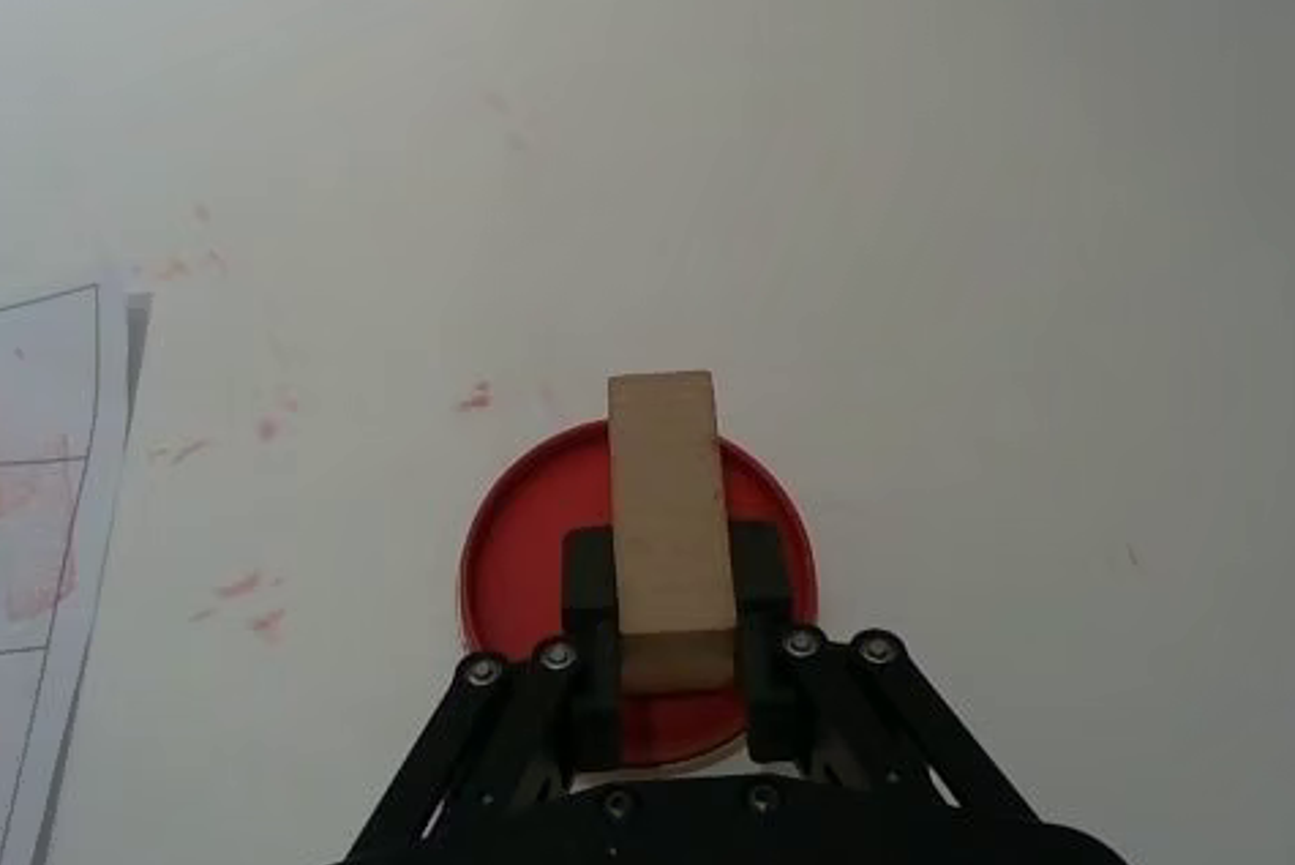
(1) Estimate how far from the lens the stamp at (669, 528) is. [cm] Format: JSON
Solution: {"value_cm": 16.4}
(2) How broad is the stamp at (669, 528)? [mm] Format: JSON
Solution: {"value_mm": 17}
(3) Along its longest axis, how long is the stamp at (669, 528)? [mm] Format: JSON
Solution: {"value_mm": 49}
